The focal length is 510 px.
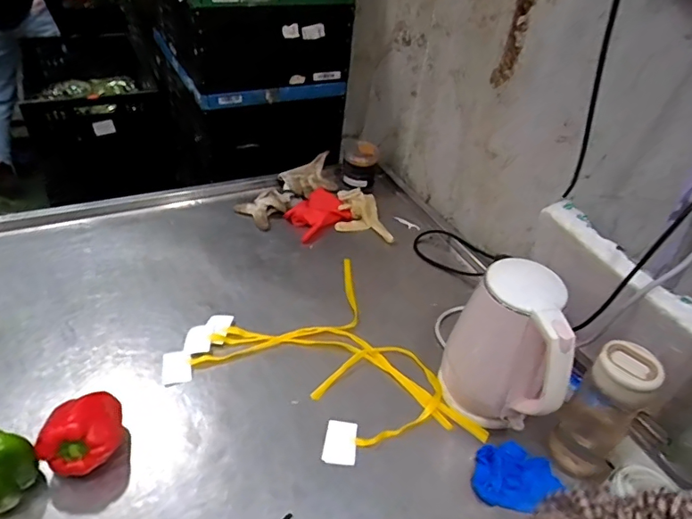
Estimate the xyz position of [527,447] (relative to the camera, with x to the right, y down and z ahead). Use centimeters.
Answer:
(25.4, 26.2, 69.7)

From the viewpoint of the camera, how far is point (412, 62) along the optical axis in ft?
3.650

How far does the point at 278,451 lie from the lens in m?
0.678

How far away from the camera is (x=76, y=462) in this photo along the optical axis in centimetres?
61.5

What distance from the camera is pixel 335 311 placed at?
87.8cm

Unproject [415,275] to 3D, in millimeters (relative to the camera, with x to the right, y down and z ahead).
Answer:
(133, 30, 960)

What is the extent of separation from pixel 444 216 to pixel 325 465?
626mm

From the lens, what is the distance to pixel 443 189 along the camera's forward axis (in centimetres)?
108.1

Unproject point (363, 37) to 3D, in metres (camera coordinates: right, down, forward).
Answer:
(0.045, -0.554, 1.262)

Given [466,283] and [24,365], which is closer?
[24,365]

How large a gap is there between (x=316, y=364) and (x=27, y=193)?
218.6 centimetres

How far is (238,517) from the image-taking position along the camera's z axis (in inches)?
24.26

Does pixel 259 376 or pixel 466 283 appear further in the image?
pixel 466 283

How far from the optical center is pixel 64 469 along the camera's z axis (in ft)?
2.016

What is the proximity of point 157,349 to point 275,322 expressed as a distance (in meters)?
0.189

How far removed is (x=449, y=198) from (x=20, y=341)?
81.5 cm

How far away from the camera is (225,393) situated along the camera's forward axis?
2.409ft

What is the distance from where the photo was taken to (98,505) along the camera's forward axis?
0.617 meters

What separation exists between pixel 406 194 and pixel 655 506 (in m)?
0.859

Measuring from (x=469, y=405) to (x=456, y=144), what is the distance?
1.655 feet

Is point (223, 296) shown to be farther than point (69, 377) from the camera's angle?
Yes

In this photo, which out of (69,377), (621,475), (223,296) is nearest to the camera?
(621,475)

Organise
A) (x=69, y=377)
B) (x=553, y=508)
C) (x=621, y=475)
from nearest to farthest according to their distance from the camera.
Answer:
1. (x=553, y=508)
2. (x=621, y=475)
3. (x=69, y=377)
